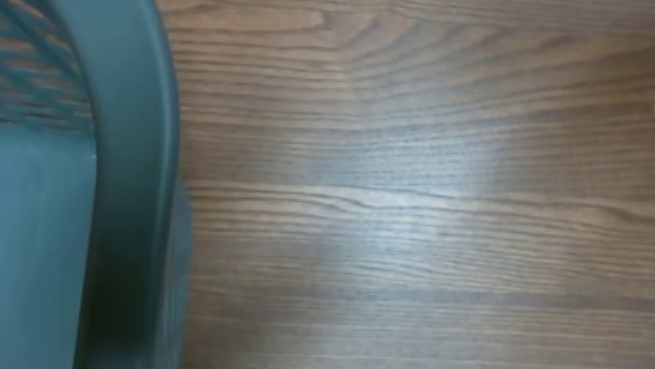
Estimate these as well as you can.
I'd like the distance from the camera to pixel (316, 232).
Looks like 0.394m.
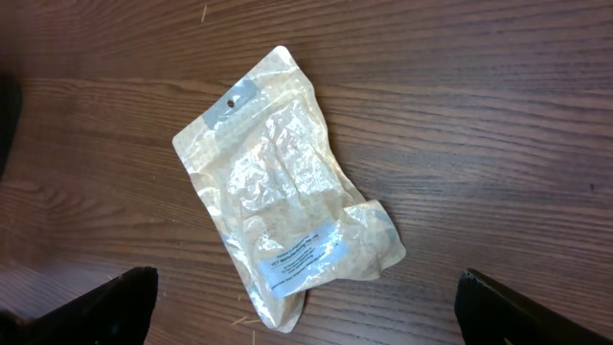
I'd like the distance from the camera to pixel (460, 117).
Looks like 0.246m.
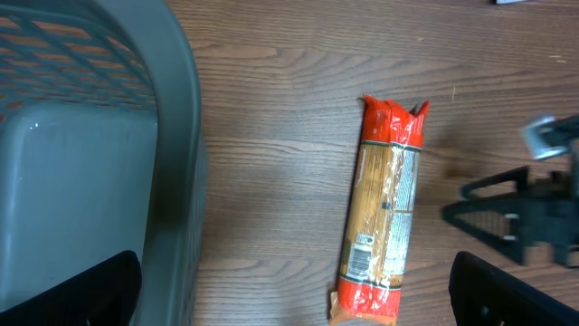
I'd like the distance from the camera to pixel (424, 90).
Looks like 0.411m.
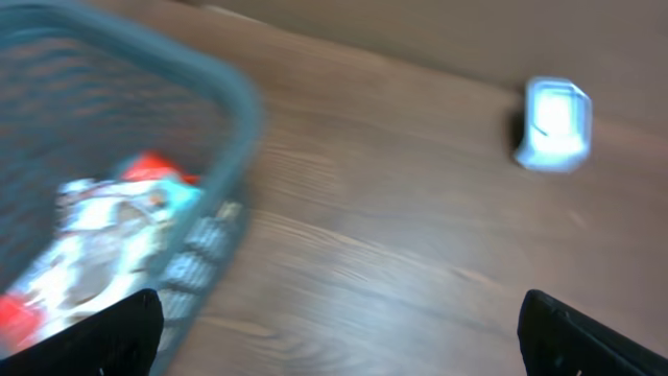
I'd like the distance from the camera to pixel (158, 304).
Looks like 0.096m.
